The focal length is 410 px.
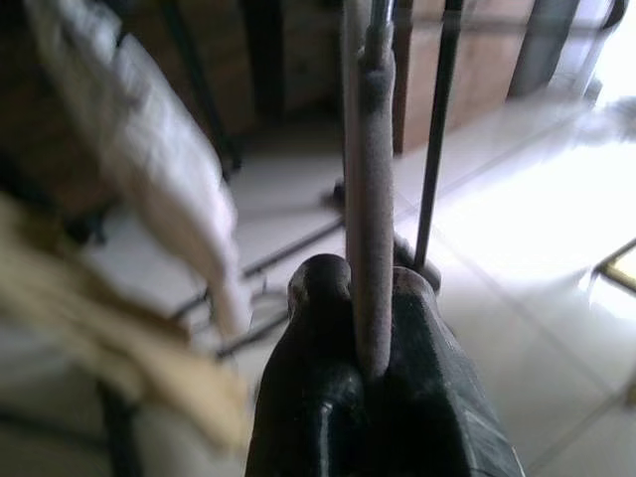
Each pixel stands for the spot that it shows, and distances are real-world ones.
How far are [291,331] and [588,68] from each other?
1391 mm

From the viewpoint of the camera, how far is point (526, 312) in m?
0.84

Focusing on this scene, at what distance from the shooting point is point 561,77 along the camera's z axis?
1.20 m

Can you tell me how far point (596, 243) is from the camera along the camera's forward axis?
0.92m

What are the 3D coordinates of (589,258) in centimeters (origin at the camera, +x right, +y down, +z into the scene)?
(60.4, 4.6, 89.9)

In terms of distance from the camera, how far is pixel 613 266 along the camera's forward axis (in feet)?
2.84

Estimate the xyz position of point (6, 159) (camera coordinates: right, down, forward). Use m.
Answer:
(-0.640, -0.161, 0.816)

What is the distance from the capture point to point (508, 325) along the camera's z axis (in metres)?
0.83

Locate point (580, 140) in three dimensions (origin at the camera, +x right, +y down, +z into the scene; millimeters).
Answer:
(734, -276, 1130)

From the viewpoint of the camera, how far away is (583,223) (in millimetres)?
957

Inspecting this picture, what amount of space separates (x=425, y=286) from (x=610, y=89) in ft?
4.45

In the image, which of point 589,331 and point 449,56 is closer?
point 449,56

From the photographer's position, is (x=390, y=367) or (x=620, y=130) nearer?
(x=390, y=367)

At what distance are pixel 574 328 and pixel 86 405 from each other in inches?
39.86

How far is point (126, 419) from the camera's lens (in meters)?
0.78

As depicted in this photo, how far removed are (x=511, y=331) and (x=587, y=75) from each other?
32.06 inches

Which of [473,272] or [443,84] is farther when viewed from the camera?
[473,272]

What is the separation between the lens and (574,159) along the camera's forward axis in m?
1.09

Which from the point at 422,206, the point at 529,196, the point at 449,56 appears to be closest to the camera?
the point at 449,56

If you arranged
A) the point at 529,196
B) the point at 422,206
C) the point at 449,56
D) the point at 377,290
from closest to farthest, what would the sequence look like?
the point at 377,290
the point at 449,56
the point at 422,206
the point at 529,196

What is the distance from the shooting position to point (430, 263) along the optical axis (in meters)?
0.92

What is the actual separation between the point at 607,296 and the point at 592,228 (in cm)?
18.5

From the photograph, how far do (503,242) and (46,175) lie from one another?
1041 mm
